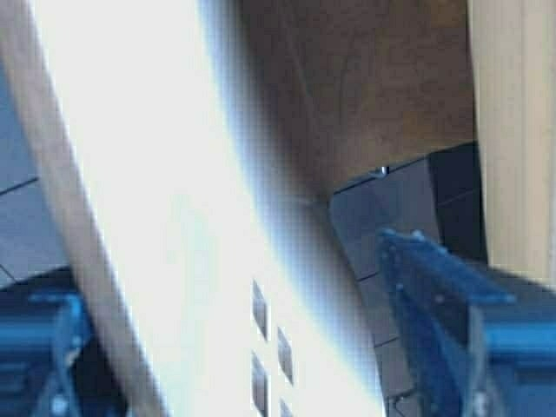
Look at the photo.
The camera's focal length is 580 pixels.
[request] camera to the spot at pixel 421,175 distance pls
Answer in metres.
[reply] 1.011
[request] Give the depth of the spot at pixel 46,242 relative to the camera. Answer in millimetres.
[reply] 991
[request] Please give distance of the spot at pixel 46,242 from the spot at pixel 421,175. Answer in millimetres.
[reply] 665
